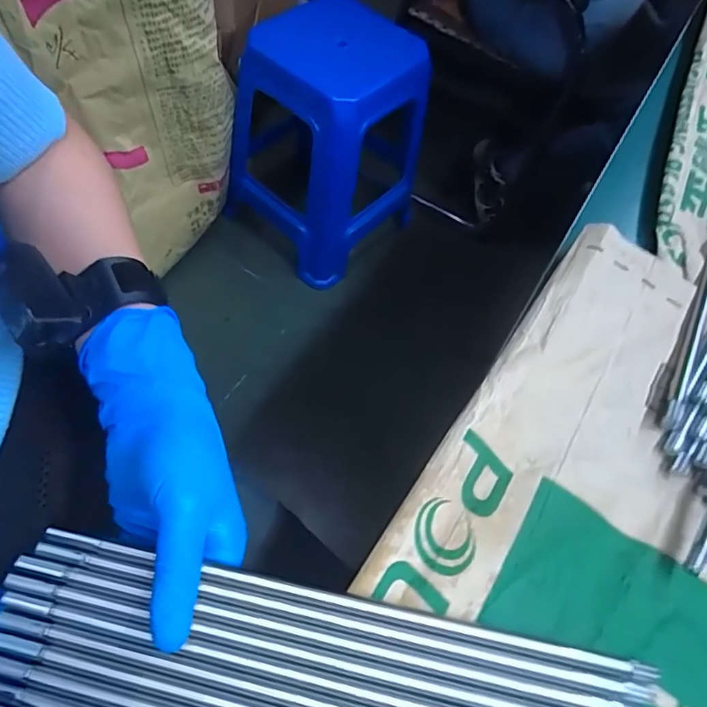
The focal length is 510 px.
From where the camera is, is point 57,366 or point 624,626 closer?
point 624,626

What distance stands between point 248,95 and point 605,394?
3.217 ft

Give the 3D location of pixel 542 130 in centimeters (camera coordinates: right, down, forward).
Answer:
(43.0, -51.6, 118.0)

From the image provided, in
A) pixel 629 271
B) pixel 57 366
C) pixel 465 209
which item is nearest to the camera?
pixel 57 366

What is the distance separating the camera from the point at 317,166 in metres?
1.047

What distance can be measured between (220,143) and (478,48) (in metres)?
0.579

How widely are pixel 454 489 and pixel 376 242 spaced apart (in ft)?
3.773

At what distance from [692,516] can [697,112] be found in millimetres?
352

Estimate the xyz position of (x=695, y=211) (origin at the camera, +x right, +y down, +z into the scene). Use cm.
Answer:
(25.8, -10.9, 40.5)

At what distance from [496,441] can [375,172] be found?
1173 mm

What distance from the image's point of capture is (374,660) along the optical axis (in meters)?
0.233

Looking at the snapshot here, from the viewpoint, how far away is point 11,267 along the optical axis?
262 mm

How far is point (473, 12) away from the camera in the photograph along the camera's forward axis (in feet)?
3.524

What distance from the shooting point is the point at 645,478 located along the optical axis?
0.976 ft

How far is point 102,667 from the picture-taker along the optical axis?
21.9 cm

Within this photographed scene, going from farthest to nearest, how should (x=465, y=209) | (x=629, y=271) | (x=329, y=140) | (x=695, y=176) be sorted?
(x=465, y=209)
(x=329, y=140)
(x=695, y=176)
(x=629, y=271)

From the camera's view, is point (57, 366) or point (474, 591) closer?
point (474, 591)

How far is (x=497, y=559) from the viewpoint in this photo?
0.856 feet

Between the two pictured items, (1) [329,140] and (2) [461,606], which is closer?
(2) [461,606]

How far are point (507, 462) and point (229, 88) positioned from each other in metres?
0.989

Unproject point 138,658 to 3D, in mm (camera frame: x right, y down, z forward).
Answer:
(-95, 134, 223)

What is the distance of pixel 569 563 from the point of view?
26.8cm

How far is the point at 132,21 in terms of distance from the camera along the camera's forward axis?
780mm
